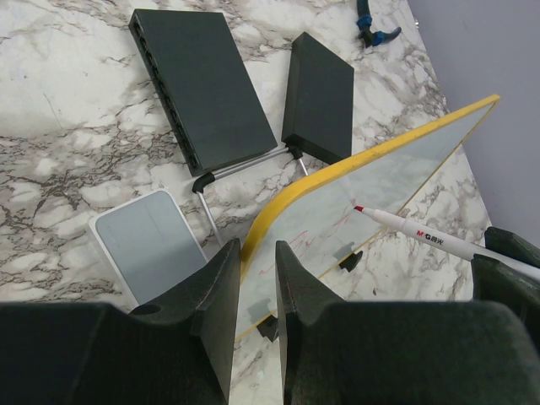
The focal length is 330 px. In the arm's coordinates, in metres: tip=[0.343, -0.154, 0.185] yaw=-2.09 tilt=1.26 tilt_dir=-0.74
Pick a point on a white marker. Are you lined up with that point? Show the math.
White marker: pixel (426, 239)
Spot straight below the gripper: (257, 248)
Error right in the picture ≈ 0.100 m
Error up in the picture ≈ 0.014 m
Picture right, in the arm's axes = (cos(yaw), sin(yaw)) = (cos(-2.09), sin(-2.09)) = (-0.496, -0.868)
Picture up, in the arm's axes = (-sin(yaw), cos(yaw)) = (0.868, -0.496)
Move = error right · picture right + error up · picture up = 0.100 · (-0.496, -0.868) + 0.014 · (0.868, -0.496) = (-0.037, -0.094) m
Target = tip + move = (0.343, -0.154) + (-0.037, -0.094) = (0.306, -0.248) m
Length of the move = √((-0.037)² + (-0.094)²) = 0.101 m
Lined up (within 0.02 m)? 0.101 ≥ 0.02, so no
